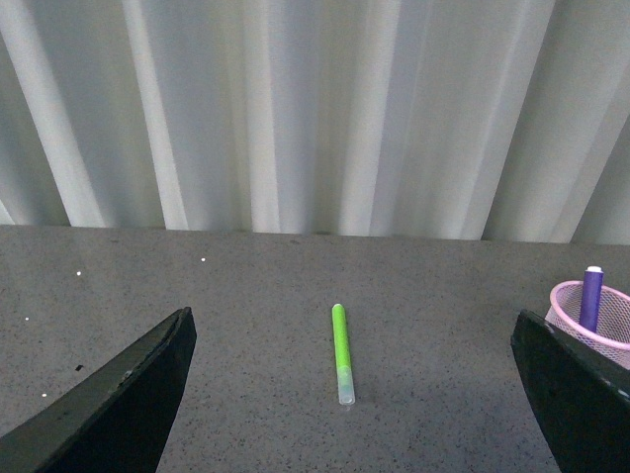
* **depth at the spot at pixel (576, 43):** 51.9 cm.
* **the spot at pixel (271, 408) range from camera:** 37.7 cm.
* **estimated depth of the spot at pixel (551, 336):** 8.5 cm.
* **the spot at pixel (65, 280) depth:** 53.1 cm.
* **lens-to-spot at pixel (486, 230) distance:** 68.9 cm.
* **camera depth of the spot at pixel (574, 73):** 53.4 cm.
* **the spot at pixel (551, 336) distance from the spot at pixel (576, 43):** 59.1 cm.
* **the spot at pixel (578, 327) camera depth:** 35.5 cm.
